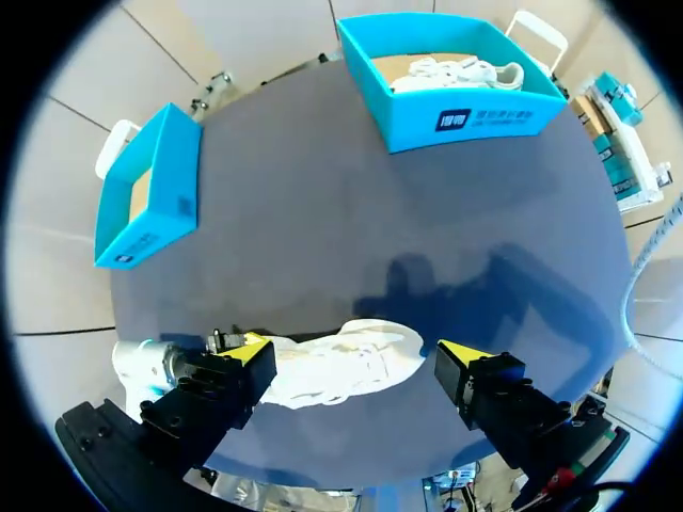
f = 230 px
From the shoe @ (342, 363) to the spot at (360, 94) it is 0.480 metres.
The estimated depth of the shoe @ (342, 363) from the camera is 0.242 metres.
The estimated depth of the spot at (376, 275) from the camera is 0.339 metres.
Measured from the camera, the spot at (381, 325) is 0.301 metres away.
